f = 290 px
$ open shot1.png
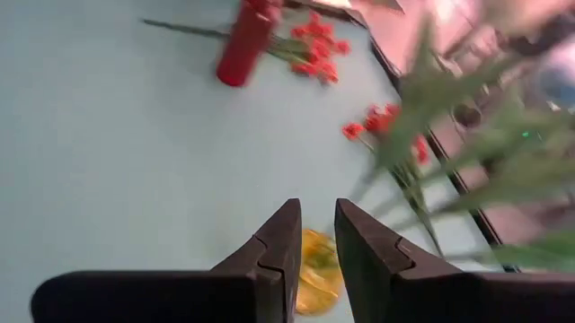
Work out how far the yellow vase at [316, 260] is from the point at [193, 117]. Somewhere around 23.7 cm.
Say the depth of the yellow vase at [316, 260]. It's 23.9 cm away.
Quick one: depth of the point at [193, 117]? Somewhere near 36.7 cm.
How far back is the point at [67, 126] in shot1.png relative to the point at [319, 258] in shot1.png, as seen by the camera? Around 4.9 cm, I think.
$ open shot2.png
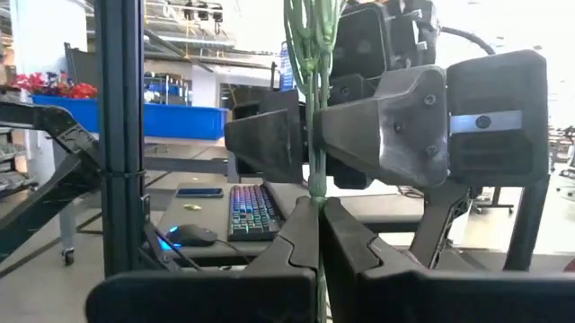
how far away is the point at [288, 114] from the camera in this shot Roughly 15.6 cm.
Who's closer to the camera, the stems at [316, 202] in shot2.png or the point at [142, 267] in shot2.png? Closer: the stems at [316, 202] in shot2.png
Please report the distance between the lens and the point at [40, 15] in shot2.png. Its depth is about 309.3 cm.
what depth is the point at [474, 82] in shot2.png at It's about 14.4 cm away.
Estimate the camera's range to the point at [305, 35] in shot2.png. Maybe 10.5 cm.
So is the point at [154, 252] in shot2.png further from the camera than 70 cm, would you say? No.
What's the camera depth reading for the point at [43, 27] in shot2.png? It's roughly 311.6 cm from the lens.
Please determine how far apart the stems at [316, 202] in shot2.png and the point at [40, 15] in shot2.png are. Close to 433.6 cm.
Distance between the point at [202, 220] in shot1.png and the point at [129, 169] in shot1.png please About 9.1 cm, straight-line.
